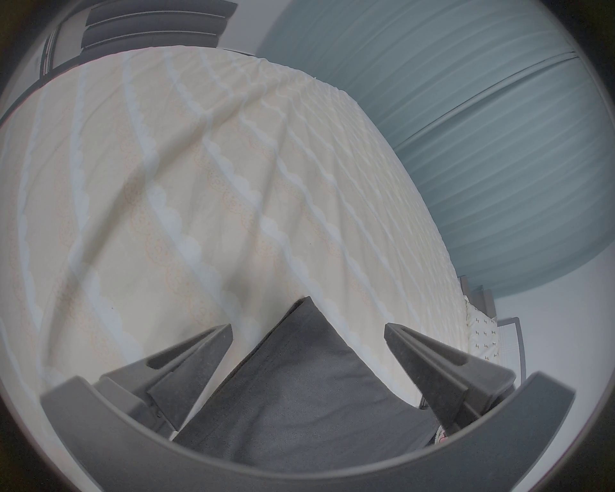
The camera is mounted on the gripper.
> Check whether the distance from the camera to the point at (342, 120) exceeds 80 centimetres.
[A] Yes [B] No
B
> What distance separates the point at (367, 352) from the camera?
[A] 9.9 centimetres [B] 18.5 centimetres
B
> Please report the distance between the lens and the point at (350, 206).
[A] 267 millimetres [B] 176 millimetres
A
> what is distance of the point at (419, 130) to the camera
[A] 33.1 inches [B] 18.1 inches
A
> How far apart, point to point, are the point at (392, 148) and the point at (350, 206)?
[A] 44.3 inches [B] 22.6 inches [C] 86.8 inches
A
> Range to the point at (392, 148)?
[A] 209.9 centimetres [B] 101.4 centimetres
B
